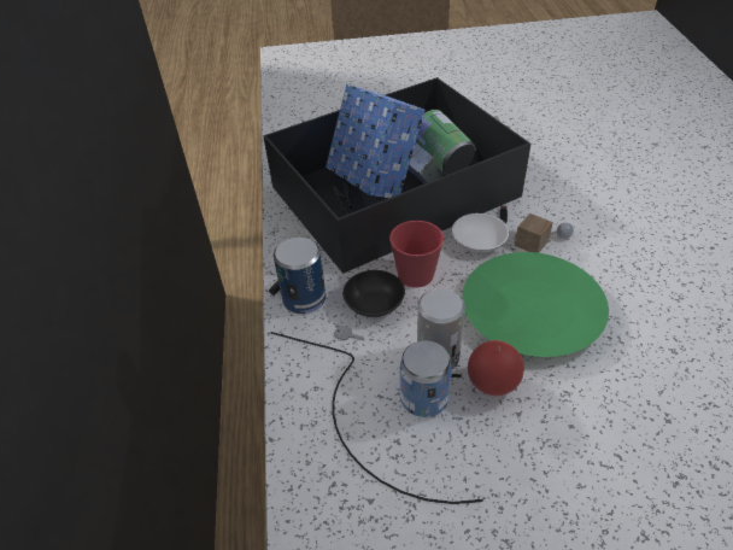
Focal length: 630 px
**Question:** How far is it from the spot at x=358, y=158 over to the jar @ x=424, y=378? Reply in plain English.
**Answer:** That's roughly 0.501 metres.

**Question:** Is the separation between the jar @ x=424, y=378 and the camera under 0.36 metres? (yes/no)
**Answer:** No

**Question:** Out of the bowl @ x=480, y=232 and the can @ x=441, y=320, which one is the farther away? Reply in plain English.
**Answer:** The more distant is the bowl.

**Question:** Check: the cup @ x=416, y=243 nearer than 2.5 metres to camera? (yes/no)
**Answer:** Yes

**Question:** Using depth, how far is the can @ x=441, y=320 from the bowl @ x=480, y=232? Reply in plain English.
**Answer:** They're about 0.352 metres apart.

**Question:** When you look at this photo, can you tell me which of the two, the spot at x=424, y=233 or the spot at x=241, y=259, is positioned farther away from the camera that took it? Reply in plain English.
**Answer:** The spot at x=241, y=259 is the farther one.

